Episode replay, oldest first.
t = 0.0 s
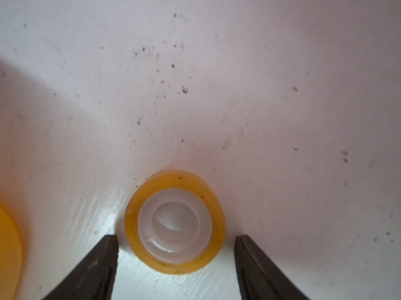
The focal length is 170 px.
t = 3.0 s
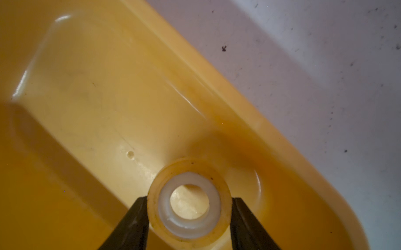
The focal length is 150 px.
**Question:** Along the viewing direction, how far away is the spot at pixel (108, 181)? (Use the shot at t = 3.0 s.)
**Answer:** The camera sees the spot at pixel (108, 181) at a depth of 5.2 inches.

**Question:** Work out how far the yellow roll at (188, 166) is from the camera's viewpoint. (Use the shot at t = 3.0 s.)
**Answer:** The camera sees the yellow roll at (188, 166) at a depth of 3.7 inches.

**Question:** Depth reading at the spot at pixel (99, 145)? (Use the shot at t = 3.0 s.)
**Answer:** The distance from the camera to the spot at pixel (99, 145) comes out to 5.0 inches.

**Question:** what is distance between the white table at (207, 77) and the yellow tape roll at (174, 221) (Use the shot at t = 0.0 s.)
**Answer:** As the crow flies, the white table at (207, 77) to the yellow tape roll at (174, 221) is 3.0 inches.

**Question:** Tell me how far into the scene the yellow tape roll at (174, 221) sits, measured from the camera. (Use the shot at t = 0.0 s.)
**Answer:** The camera sees the yellow tape roll at (174, 221) at a depth of 3.8 inches.

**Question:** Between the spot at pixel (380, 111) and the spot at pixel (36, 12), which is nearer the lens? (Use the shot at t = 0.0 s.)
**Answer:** Comparing the spot at pixel (36, 12) with the spot at pixel (380, 111), the nearer to the camera is the spot at pixel (36, 12).

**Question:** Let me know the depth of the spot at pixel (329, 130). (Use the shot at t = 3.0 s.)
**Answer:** From the lens, the spot at pixel (329, 130) is about 4.6 inches away.

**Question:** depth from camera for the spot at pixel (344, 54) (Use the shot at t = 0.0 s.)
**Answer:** The distance from the camera to the spot at pixel (344, 54) is 3.5 inches.

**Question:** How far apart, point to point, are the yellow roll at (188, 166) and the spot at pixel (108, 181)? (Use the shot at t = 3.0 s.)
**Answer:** The direct distance between the yellow roll at (188, 166) and the spot at pixel (108, 181) works out to 3.5 inches.

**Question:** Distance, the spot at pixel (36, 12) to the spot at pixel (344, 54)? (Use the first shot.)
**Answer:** The Euclidean distance from the spot at pixel (36, 12) to the spot at pixel (344, 54) measures 5.9 inches.

